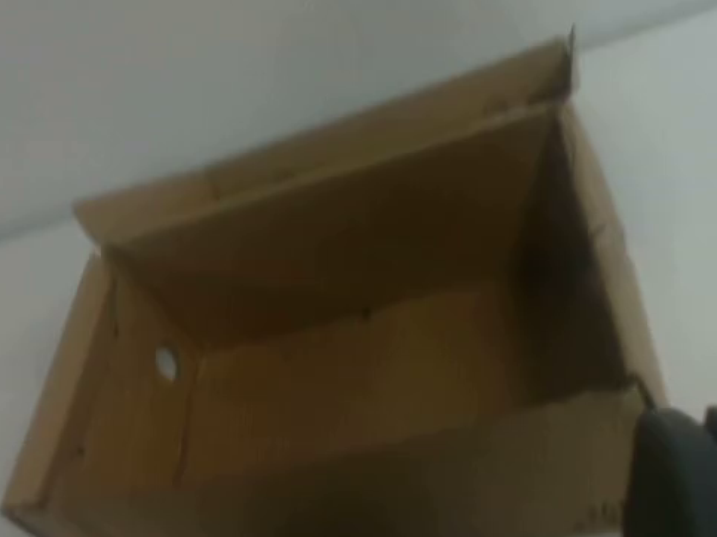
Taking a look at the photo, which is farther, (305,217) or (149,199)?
(149,199)

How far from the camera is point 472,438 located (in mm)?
381

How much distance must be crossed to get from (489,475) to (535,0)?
44.4 cm

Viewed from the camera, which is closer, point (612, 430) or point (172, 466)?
point (612, 430)

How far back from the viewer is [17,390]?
29.67 inches

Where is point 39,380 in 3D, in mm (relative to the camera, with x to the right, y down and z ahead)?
(-269, 95, 751)

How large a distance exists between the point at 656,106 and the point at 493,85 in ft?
0.409

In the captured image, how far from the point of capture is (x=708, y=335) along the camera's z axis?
0.503 metres

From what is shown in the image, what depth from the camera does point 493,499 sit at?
0.421m

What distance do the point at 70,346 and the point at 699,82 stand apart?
0.470 metres

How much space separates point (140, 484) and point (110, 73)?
1.273 feet

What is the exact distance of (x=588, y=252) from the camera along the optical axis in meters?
0.446

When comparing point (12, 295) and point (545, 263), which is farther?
point (12, 295)

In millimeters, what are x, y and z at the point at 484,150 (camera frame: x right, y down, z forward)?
(74, -70, 531)

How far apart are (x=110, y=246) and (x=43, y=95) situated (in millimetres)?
271

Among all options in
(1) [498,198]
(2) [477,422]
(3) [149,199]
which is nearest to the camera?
(2) [477,422]

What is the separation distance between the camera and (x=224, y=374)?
25.59 inches

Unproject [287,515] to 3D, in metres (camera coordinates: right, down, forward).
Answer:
(-0.035, 0.122, 0.435)

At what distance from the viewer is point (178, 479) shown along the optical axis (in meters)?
0.588

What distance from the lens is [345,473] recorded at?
0.404 m

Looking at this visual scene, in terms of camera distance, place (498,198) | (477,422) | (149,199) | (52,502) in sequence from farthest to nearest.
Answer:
(149,199)
(498,198)
(52,502)
(477,422)

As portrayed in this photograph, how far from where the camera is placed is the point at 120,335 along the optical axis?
0.577m

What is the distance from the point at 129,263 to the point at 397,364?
19.3cm
